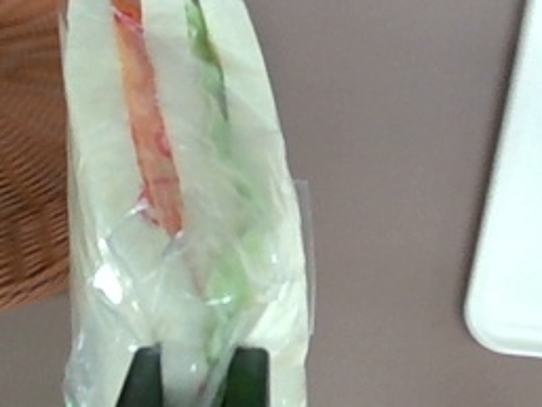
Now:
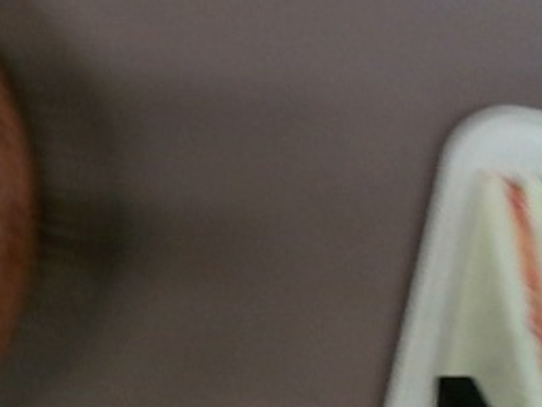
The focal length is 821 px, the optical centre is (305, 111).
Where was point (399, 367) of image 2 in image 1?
[494, 185]
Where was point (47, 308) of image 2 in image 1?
hidden
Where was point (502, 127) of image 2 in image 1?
out of view
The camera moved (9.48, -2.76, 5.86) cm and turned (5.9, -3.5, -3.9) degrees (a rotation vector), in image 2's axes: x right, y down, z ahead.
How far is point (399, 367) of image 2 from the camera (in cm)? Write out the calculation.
In image 1: (494, 185)
Lens distortion: small
With the camera's turn undone = (494, 185) rotated by (-5.9, 3.5, 3.9) degrees = (542, 288)
Disparity in x = 542 - 399 = 143 px
Pixels from centre = 542 - 305 = 237 px
Depth = (focal length * move right - pixels from centre * move ahead) / disparity = (821 * 9.48 - 237 * 5.86) / 143 = (7783.08 - 1388.82) / 143 = 6394.26 / 143 = 44.7 cm
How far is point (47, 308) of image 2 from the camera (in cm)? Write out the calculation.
In image 1: hidden, so can't triangulate
Estimated depth ~ 45.4 cm
